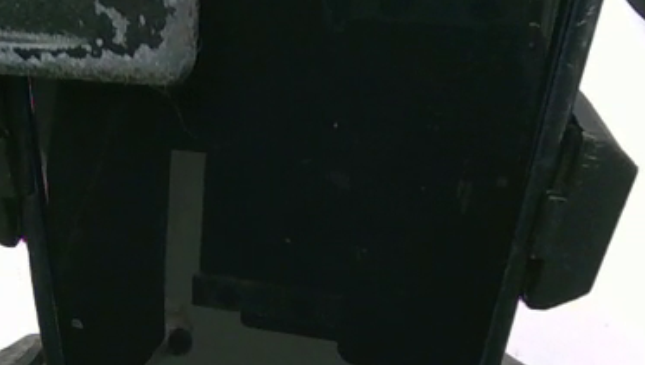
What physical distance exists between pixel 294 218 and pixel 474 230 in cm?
2.4

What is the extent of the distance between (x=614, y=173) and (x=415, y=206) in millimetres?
25

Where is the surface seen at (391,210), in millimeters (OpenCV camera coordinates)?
(9, 4, 99)

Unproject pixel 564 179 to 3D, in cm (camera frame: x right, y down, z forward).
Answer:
(3.1, 0.0, 9.8)

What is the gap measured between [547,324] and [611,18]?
179 millimetres

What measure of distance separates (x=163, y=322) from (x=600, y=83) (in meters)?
0.368

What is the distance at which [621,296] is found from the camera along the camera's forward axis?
38.2 cm

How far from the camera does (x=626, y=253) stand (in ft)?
1.280

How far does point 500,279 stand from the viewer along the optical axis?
0.335ft

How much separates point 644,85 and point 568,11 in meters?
0.365

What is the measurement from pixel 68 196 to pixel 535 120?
0.061 m

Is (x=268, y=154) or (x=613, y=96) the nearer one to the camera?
(x=268, y=154)

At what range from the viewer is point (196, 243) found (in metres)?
0.102

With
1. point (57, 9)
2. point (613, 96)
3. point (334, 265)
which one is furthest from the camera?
point (613, 96)

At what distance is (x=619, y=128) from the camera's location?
414 mm

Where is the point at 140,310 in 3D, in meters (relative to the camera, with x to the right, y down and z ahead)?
(-0.027, 0.019, 0.106)

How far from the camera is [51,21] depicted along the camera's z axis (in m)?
0.081

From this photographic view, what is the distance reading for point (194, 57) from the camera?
9.0 cm

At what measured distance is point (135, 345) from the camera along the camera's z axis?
0.355 feet

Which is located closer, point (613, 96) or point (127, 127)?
point (127, 127)

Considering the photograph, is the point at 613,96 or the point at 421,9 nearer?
the point at 421,9

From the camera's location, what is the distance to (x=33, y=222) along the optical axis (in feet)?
0.336

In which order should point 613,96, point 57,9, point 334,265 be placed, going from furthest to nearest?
point 613,96, point 334,265, point 57,9
